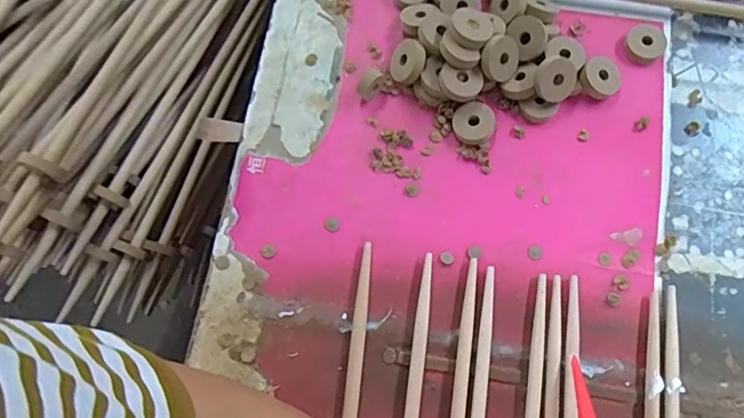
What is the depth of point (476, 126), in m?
0.414
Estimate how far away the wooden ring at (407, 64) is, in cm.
41.6
